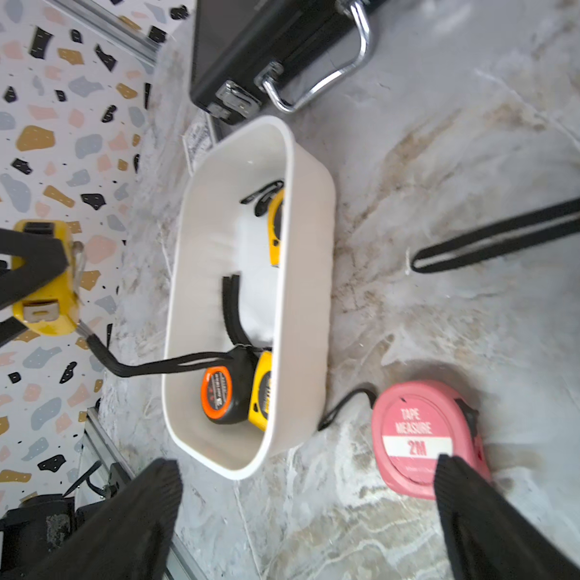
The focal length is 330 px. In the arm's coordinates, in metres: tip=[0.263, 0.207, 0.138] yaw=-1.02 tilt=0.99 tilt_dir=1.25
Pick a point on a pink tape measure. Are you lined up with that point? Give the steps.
Pink tape measure: at (423, 424)
Going straight down, the gripper lands at: (453, 431)
Gap right in the image ≈ -0.016 m
Gap up in the image ≈ 0.001 m
Image right, in the arm's axes = (cos(yaw), sin(yaw)) = (cos(-1.02), sin(-1.02)) = (0.523, -0.852)
Image up, in the arm's axes = (-sin(yaw), cos(yaw)) = (0.852, 0.523)
Move = gap right × image right + gap up × image up = -0.016 × (0.523, -0.852) + 0.001 × (0.852, 0.523) = (-0.008, 0.014) m
New position = tip + move = (0.263, 0.207) + (-0.008, 0.014) = (0.255, 0.221) m
Length of the move = √((-0.008)² + 0.014²) = 0.016 m
Lined up (within 0.02 m)? 0.016 < 0.02, so yes
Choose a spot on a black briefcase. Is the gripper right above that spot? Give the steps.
Black briefcase: at (259, 41)
Going straight down, the gripper lands at: (453, 431)
Gap right in the image ≈ -0.123 m
Gap up in the image ≈ 0.289 m
Image right, in the arm's axes = (cos(yaw), sin(yaw)) = (cos(-1.02), sin(-1.02)) = (0.523, -0.852)
Image up, in the arm's axes = (-sin(yaw), cos(yaw)) = (0.852, 0.523)
Move = gap right × image right + gap up × image up = -0.123 × (0.523, -0.852) + 0.289 × (0.852, 0.523) = (0.182, 0.256) m
New position = tip + move = (0.263, 0.207) + (0.182, 0.256) = (0.445, 0.463) m
Length of the move = √(0.182² + 0.256²) = 0.314 m
Lined up (within 0.02 m)? 0.314 ≥ 0.02, so no
